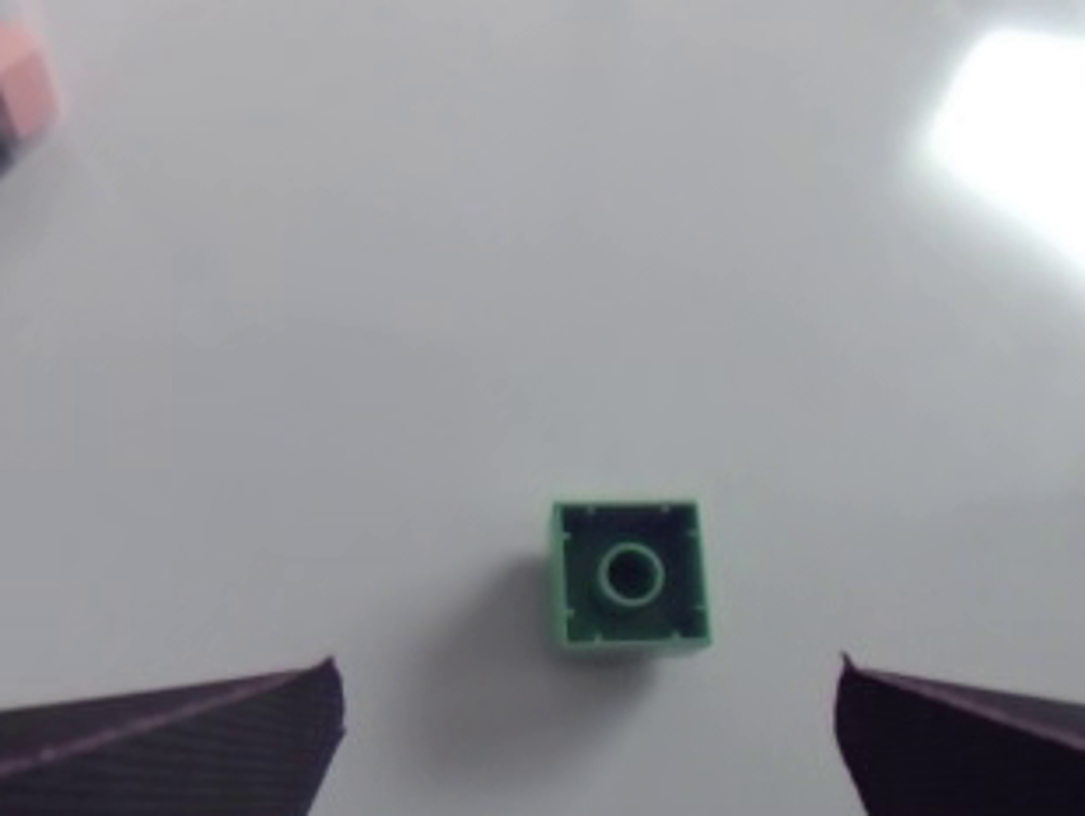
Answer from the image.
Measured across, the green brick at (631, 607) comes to 3.3 cm.
